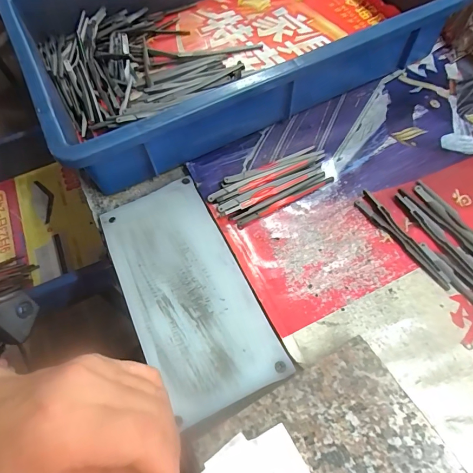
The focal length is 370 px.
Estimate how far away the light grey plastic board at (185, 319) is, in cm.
29.9
